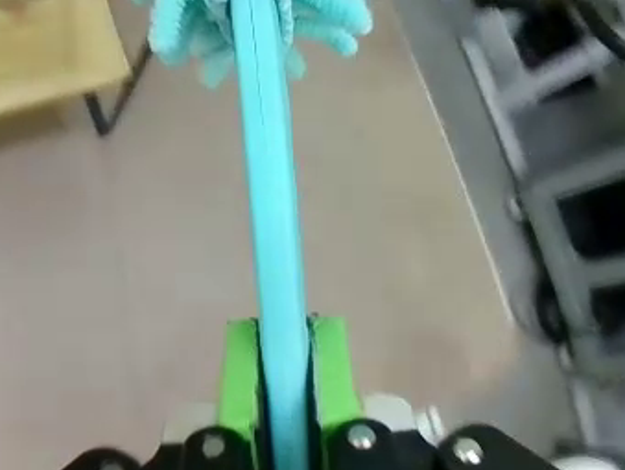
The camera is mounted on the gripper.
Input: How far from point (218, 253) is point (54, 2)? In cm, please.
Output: 30.3 cm.
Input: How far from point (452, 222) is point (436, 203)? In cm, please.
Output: 3.2 cm.
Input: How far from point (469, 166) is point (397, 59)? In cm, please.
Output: 129.3 cm.
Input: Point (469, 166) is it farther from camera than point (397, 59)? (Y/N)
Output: Y.
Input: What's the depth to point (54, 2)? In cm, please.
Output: 47.0 cm.
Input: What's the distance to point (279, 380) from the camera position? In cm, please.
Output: 12.8 cm.
